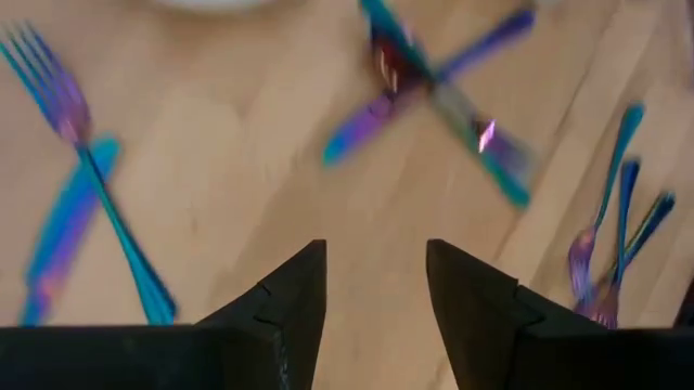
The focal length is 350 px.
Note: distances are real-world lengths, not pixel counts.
Q: Based on this photo, what's the distance between the spot at (128, 309) and the spot at (300, 336)? Tell me briefly.
A: Somewhere around 22.6 centimetres.
Q: Based on this photo, what's the distance between the spot at (594, 315) and the spot at (525, 190)? Tell me briefly.
A: Somewhere around 14.8 centimetres.
Q: Based on this photo, what's the distance between the spot at (235, 185) and the spot at (489, 343)? Tell me briefly.
A: Somewhere around 21.7 centimetres.
Q: i need the depth for the spot at (525, 190)
Tell me briefly.
A: Roughly 31.5 centimetres.
Q: distance from camera to the spot at (594, 315)? Tell me briefly.
A: Roughly 33.9 centimetres from the viewpoint.
Q: I'm trying to tell which is farther from the camera, the spot at (489, 343) or the spot at (613, 200). Answer in a sentence.
A: It would be the spot at (613, 200).
Q: How far off is the spot at (300, 336) from whoever took this picture? Tell me briefly.
A: 6.9 centimetres, roughly.
Q: What's the z-distance of the spot at (235, 185) from the camera? Tell me briefly.
A: About 25.3 centimetres.
